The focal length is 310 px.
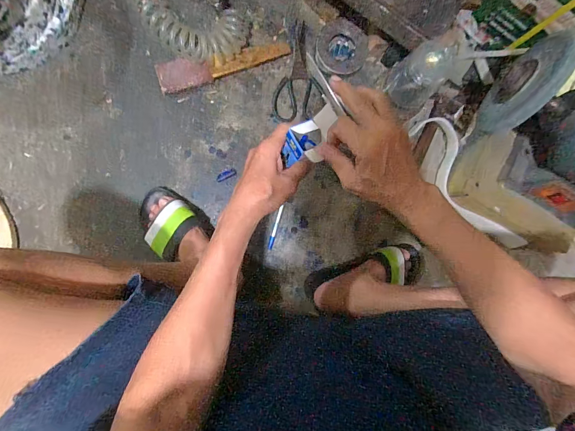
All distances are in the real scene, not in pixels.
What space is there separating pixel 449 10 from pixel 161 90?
0.522m

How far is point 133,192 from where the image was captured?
0.611m

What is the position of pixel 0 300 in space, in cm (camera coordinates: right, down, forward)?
(-27.0, 8.0, 29.0)

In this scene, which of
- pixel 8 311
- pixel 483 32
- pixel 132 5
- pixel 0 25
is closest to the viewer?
pixel 8 311

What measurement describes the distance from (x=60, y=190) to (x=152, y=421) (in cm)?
52.1

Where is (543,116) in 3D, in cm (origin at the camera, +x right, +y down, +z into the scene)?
(42.5, -16.5, 51.4)

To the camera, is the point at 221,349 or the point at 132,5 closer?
the point at 221,349

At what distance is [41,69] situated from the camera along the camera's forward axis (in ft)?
1.952

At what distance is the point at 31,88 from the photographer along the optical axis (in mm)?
597

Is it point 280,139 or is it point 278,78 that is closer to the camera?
point 280,139

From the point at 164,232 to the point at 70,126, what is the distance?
29.0 centimetres

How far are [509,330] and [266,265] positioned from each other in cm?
42.6

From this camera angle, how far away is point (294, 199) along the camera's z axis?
648mm

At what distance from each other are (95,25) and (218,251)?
1.917 feet

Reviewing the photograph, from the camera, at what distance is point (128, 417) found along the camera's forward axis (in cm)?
25.6

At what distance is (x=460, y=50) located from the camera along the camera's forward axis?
66.0 cm

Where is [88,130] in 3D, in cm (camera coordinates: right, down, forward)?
(-39.3, -16.8, 61.0)

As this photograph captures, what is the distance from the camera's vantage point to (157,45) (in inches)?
23.08

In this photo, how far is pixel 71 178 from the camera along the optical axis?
603 millimetres

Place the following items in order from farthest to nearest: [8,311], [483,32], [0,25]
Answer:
[483,32] → [0,25] → [8,311]

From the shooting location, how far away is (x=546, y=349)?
0.269 m

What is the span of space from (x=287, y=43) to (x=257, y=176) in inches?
16.98

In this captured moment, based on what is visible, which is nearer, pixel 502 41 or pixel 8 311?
pixel 8 311
